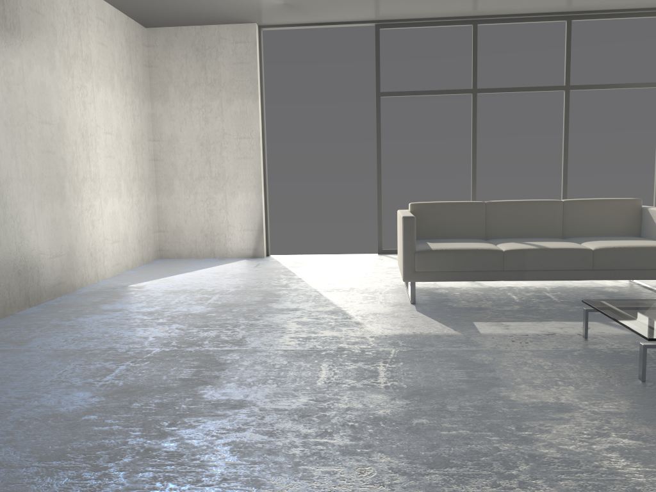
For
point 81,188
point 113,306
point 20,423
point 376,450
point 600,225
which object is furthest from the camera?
point 81,188

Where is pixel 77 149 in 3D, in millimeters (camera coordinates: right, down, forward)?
(-2048, -787, 4640)

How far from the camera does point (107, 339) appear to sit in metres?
3.12

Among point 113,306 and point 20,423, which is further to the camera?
point 113,306

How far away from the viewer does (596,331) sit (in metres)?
3.06

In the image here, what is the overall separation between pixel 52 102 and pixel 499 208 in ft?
11.4

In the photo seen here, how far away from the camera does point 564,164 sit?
6076mm

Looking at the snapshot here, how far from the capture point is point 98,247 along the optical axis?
4.99 m

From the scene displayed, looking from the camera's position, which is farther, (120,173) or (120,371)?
(120,173)

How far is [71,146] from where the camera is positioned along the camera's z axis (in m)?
4.55

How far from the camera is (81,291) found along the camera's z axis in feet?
15.0

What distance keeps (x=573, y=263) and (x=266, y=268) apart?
2847mm

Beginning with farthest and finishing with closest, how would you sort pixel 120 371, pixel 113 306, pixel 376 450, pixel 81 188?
pixel 81 188 > pixel 113 306 > pixel 120 371 > pixel 376 450

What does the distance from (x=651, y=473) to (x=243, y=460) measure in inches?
46.6

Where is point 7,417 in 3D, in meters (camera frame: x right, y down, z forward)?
(-1.19, 0.63, 2.10)

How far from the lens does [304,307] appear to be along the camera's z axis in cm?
379

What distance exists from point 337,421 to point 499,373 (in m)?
0.83

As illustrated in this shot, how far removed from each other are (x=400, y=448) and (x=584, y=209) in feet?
10.1

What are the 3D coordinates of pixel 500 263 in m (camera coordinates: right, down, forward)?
(1.13, 0.12, 3.73)

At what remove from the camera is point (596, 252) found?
367 cm

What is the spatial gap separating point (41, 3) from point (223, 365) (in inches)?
127

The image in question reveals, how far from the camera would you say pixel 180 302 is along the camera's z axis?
4.04 m

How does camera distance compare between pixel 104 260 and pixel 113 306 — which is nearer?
pixel 113 306
